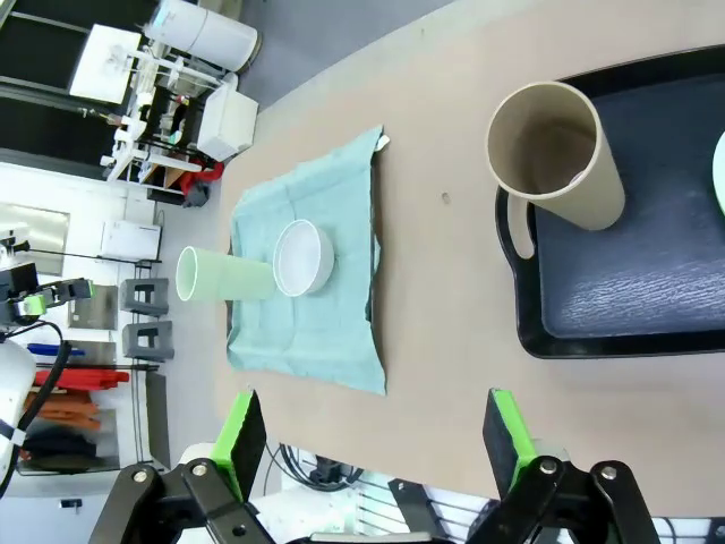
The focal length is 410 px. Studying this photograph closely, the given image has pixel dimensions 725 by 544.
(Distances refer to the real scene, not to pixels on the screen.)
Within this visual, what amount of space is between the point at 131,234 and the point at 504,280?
116.59 inches

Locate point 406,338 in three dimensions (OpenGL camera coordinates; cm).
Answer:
(4.3, -6.4, -45.9)

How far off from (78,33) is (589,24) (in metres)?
3.472

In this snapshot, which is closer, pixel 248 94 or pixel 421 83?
pixel 421 83

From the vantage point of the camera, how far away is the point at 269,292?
23.69 inches

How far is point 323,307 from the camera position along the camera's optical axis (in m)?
0.516

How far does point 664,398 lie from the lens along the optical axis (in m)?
0.312

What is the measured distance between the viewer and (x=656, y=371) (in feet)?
1.049

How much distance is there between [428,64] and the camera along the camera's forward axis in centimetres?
47.6

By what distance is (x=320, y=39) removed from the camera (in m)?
1.835

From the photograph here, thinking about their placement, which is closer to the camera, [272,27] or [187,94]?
[272,27]

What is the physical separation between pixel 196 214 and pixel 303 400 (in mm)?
2201

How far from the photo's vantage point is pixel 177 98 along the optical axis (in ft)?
7.387

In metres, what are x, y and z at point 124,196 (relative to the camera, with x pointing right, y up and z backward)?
(-2.089, 0.724, -3.036)

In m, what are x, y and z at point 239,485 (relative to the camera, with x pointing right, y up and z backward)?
(-0.034, -0.054, -0.096)

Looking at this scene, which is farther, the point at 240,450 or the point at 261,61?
the point at 261,61

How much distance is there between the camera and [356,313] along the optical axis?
0.492 m

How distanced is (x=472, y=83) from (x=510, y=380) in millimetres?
343

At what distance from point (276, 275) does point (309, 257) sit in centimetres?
6.1

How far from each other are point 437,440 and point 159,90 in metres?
2.593

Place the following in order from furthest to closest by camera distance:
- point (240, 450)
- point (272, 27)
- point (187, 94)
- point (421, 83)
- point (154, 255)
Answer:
point (154, 255)
point (187, 94)
point (272, 27)
point (421, 83)
point (240, 450)

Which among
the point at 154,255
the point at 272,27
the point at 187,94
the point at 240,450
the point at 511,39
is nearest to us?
the point at 240,450

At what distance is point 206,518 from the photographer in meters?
0.075
